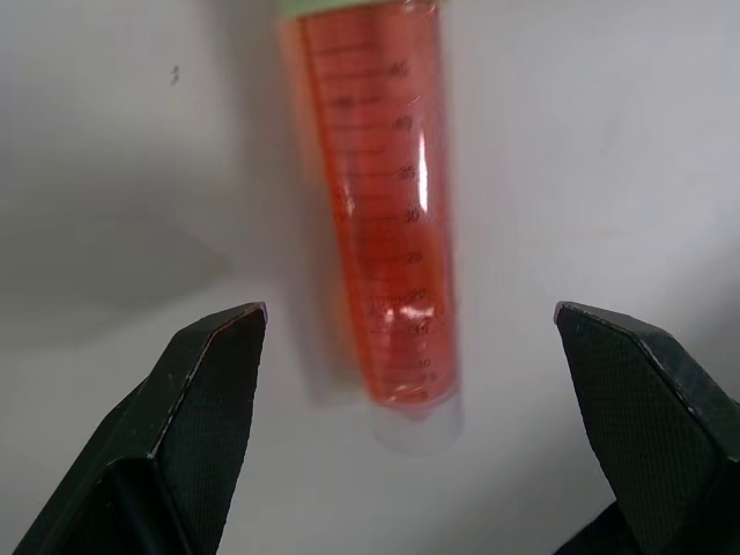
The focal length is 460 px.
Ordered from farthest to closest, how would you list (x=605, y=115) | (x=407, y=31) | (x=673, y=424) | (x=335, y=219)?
(x=605, y=115) → (x=335, y=219) → (x=407, y=31) → (x=673, y=424)

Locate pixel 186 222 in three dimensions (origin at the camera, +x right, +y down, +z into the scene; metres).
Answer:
(-0.042, -0.013, 0.103)

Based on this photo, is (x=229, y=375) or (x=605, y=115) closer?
(x=229, y=375)

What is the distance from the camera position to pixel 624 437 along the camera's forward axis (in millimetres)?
76

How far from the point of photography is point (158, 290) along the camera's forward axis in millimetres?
107

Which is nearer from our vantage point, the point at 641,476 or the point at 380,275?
the point at 641,476

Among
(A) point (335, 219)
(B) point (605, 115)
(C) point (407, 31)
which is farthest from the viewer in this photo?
(B) point (605, 115)

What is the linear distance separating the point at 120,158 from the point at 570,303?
0.329 ft

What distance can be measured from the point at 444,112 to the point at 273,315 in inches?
2.66

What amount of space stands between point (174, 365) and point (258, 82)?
6.2cm

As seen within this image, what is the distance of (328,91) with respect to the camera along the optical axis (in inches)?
3.49

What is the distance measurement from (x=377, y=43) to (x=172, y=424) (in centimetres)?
7.4

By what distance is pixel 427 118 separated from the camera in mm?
98

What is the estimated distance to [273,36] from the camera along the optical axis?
0.309ft

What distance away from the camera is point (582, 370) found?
91 mm

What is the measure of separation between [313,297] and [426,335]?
3.1 cm

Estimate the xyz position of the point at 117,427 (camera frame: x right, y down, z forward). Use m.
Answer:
(-0.034, 0.020, 0.061)

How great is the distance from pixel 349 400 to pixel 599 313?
0.076m

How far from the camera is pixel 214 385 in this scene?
0.074 m

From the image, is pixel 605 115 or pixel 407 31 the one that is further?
pixel 605 115

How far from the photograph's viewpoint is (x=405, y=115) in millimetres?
93

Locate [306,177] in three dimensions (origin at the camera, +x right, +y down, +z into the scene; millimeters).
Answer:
(-15, -24, 108)

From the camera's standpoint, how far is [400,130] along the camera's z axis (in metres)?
0.093
